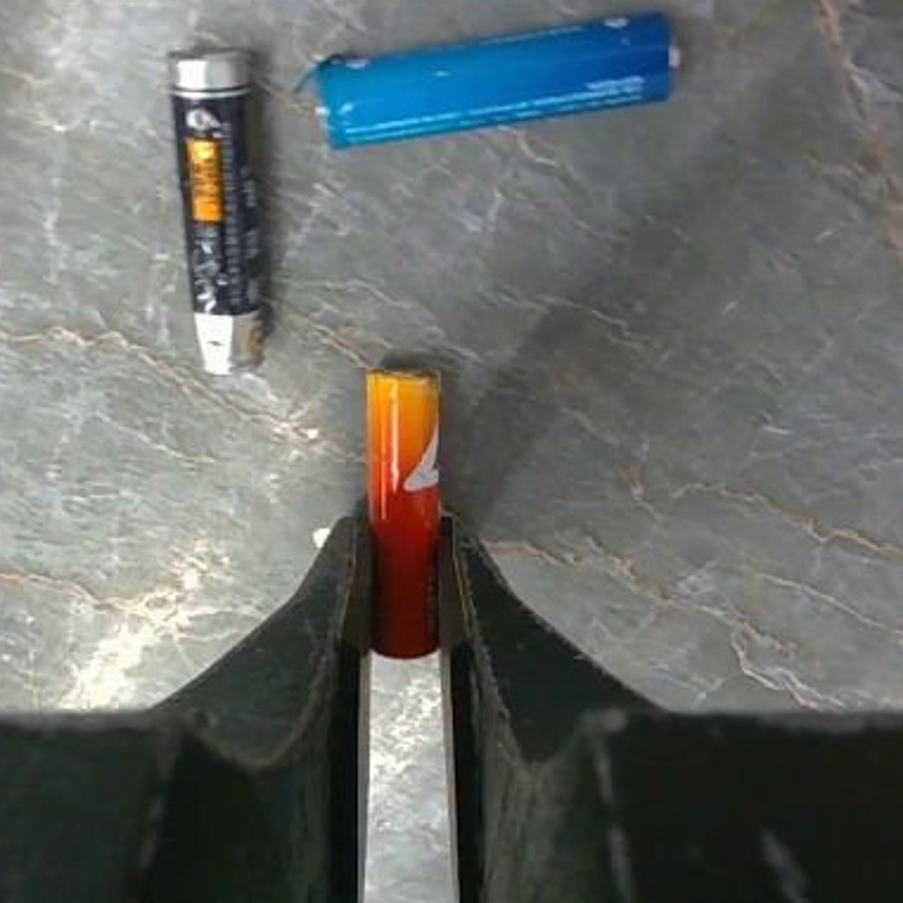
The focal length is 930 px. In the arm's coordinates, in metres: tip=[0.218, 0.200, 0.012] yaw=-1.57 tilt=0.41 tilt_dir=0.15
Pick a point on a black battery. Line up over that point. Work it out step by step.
Black battery: at (212, 207)
Going straight down, the gripper lands at: (403, 539)
Offset right in the picture ≈ -0.024 m
Offset up in the picture ≈ 0.055 m
Picture right, in the arm's axes = (cos(yaw), sin(yaw)) = (cos(-1.57), sin(-1.57)) = (0.001, -1.000)
Picture up, in the arm's axes = (-sin(yaw), cos(yaw)) = (1.000, 0.001)
Move = offset right × picture right + offset up × picture up = -0.024 × (0.001, -1.000) + 0.055 × (1.000, 0.001) = (0.055, 0.024) m
Target = tip + move = (0.218, 0.200) + (0.055, 0.024) = (0.273, 0.224) m
Distance to move = √(0.055² + 0.024²) = 0.060 m
Lined up before moving (within 0.02 m)? 0.060 ≥ 0.02, so no
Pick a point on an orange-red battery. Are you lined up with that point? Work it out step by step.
Orange-red battery: at (404, 501)
Going straight down, the gripper lands at: (403, 539)
Offset right in the picture ≈ 0.000 m
Offset up in the picture ≈ 0.012 m
Picture right, in the arm's axes = (cos(yaw), sin(yaw)) = (cos(-1.57), sin(-1.57)) = (0.001, -1.000)
Picture up, in the arm's axes = (-sin(yaw), cos(yaw)) = (1.000, 0.001)
Move = offset right × picture right + offset up × picture up = 0.000 × (0.001, -1.000) + 0.012 × (1.000, 0.001) = (0.012, 0.000) m
Target = tip + move = (0.218, 0.200) + (0.012, 0.000) = (0.230, 0.200) m
Distance to move = √(0.012² + 0.000²) = 0.012 m
Lined up (within 0.02 m)? 0.012 < 0.02, so yes
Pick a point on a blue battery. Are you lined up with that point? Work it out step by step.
Blue battery: at (494, 77)
Going straight down, the gripper lands at: (403, 539)
Offset right in the picture ≈ 0.011 m
Offset up in the picture ≈ 0.071 m
Picture right, in the arm's axes = (cos(yaw), sin(yaw)) = (cos(-1.57), sin(-1.57)) = (0.001, -1.000)
Picture up, in the arm's axes = (-sin(yaw), cos(yaw)) = (1.000, 0.001)
Move = offset right × picture right + offset up × picture up = 0.011 × (0.001, -1.000) + 0.071 × (1.000, 0.001) = (0.071, -0.011) m
Target = tip + move = (0.218, 0.200) + (0.071, -0.011) = (0.289, 0.189) m
Distance to move = √(0.071² + (-0.011)²) = 0.072 m
Lined up (within 0.02 m)? 0.072 ≥ 0.02, so no
